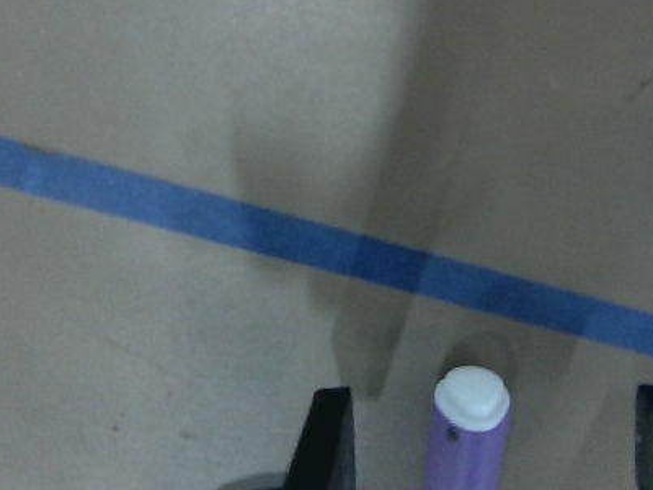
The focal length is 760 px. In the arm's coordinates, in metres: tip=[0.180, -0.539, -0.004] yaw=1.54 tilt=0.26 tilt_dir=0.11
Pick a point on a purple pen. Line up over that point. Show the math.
Purple pen: at (470, 399)
Going straight down, the gripper lands at: (492, 424)
Gap right in the image ≈ -0.005 m
Gap up in the image ≈ 0.011 m
Image right, in the arm's axes = (cos(yaw), sin(yaw)) = (cos(1.54), sin(1.54)) = (0.031, 1.000)
Image up, in the arm's axes = (-sin(yaw), cos(yaw)) = (-1.000, 0.031)
Move = gap right · image right + gap up · image up = -0.005 · (0.031, 1.000) + 0.011 · (-1.000, 0.031) = (-0.011, -0.005) m
Goal = tip + move = (0.180, -0.539) + (-0.011, -0.005) = (0.169, -0.544) m
Length of the move = √((-0.011)² + (-0.005)²) = 0.012 m
Lined up to begin with (within 0.02 m)? 0.012 < 0.02, so yes
